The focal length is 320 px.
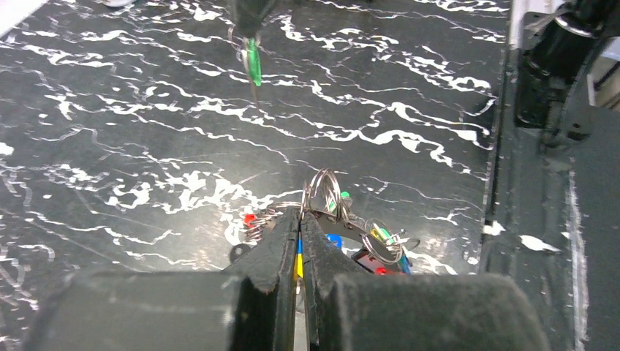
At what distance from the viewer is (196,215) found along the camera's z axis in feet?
0.99

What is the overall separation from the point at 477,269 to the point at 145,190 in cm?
31.8

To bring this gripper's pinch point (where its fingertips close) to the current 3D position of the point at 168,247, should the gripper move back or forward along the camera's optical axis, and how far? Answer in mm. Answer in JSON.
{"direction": "forward", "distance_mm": 137}

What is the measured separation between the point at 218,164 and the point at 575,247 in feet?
1.09

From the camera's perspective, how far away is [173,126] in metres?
0.36

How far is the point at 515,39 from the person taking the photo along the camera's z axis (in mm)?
401

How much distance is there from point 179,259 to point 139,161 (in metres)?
0.13

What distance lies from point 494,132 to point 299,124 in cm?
20.6

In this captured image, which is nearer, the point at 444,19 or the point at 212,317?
the point at 212,317

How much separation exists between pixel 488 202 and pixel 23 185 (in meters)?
0.47

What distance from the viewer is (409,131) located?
336 mm

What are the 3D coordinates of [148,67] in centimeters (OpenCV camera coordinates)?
(-20.8, -14.8, 41.7)

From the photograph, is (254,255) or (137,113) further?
(137,113)

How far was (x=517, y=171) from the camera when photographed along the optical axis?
1.006ft

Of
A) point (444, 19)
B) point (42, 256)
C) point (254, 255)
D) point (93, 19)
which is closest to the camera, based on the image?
point (254, 255)

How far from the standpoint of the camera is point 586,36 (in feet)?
0.98

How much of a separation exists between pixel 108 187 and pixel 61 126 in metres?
0.12

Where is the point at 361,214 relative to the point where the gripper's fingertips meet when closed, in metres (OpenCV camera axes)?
(0.055, 0.015, 0.142)

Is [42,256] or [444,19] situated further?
[444,19]

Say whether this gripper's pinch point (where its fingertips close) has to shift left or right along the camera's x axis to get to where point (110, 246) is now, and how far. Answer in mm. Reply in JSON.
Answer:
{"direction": "left", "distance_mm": 177}

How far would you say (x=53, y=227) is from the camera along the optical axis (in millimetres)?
304

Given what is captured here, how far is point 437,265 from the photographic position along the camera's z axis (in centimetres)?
26.4

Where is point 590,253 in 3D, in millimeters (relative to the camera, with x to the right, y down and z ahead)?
(237, 62, 258)

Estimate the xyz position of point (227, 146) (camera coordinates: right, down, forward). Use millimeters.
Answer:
(-83, -35, 341)

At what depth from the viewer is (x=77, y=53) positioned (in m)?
0.44

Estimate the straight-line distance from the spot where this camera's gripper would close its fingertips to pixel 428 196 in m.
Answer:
0.19

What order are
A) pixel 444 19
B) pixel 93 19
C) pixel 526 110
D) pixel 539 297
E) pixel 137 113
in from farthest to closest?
1. pixel 93 19
2. pixel 444 19
3. pixel 137 113
4. pixel 526 110
5. pixel 539 297
